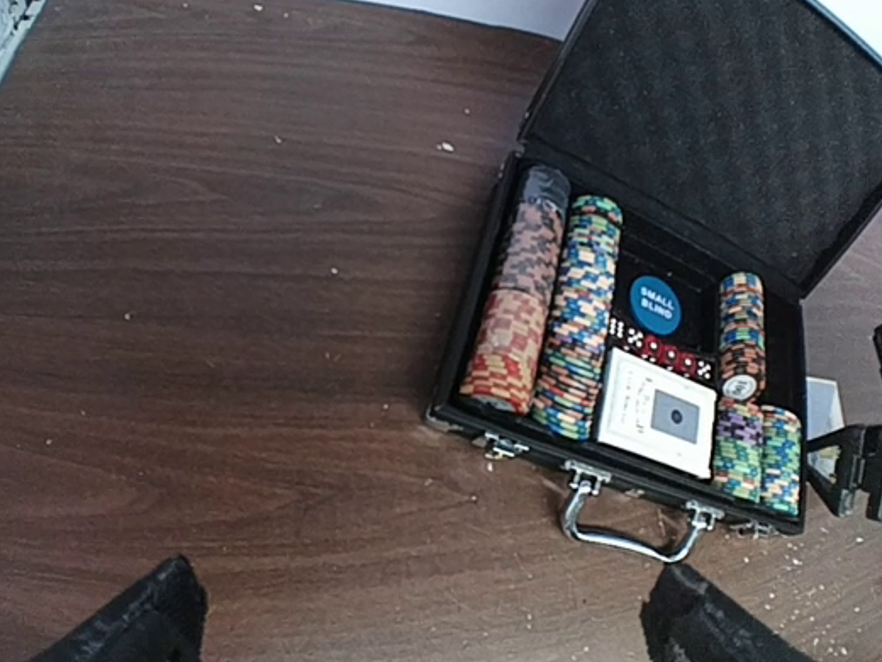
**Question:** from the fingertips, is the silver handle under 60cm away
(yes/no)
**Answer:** yes

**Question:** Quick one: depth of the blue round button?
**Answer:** 40.5cm

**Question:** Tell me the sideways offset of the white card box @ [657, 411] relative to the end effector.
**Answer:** 15.1cm to the right

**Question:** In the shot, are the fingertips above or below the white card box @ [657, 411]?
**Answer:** below

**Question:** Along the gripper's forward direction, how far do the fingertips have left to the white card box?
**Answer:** 22.1cm

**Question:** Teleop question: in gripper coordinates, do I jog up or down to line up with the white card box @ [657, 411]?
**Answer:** down

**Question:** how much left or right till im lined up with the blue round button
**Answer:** 17.5cm to the right

